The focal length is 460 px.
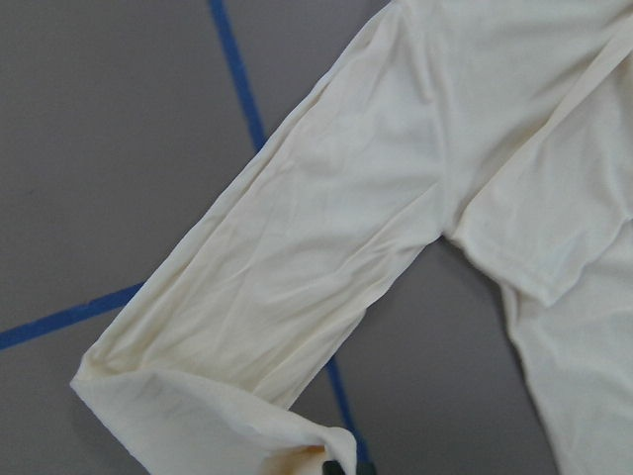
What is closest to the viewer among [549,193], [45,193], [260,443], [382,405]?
[260,443]

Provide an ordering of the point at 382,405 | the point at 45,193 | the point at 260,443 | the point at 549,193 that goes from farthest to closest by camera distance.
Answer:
the point at 549,193 → the point at 382,405 → the point at 45,193 → the point at 260,443

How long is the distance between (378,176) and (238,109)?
0.104 meters

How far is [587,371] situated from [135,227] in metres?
0.328

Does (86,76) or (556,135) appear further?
(556,135)

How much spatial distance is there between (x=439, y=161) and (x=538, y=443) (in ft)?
0.698

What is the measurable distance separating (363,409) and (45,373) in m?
0.204

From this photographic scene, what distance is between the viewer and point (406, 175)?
319 millimetres

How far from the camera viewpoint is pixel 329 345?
307 mm

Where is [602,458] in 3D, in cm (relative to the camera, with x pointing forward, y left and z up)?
(33.3, -20.8, -15.9)

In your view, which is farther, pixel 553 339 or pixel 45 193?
pixel 553 339

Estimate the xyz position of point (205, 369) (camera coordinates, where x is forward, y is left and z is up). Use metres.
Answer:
(0.295, 0.072, -0.083)

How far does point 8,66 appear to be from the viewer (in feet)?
0.933

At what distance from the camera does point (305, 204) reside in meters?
0.307

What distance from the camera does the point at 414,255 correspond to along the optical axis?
31.8cm

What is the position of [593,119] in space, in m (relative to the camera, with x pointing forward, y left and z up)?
(0.342, -0.206, 0.090)

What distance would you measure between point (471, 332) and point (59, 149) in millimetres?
298

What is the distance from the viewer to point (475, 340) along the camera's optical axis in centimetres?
32.3

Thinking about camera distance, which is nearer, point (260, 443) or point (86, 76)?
point (260, 443)

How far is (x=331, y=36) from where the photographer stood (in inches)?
12.42

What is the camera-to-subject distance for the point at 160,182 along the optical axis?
0.296 m

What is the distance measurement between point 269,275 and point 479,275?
147mm

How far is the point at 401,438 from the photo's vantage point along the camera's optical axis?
314 millimetres
